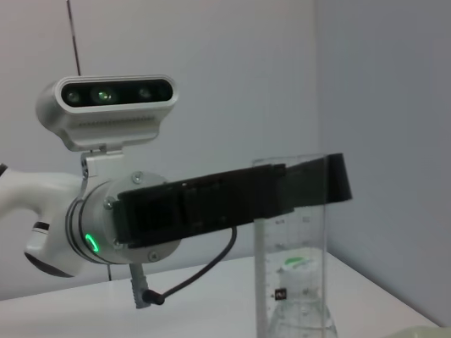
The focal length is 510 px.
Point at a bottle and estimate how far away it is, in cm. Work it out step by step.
Location: (295, 329)
Edge pixels: (270, 324), (333, 324)
Size in pixels = 333 − 270 = 63 px
Actual size ≈ 5.0 cm
Distance from the camera = focal length × actual size ÷ size in pixels = 510 × 5.0 ÷ 63 = 40.5 cm
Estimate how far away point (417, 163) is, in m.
0.657
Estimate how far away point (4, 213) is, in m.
0.464
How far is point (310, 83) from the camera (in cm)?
87.0
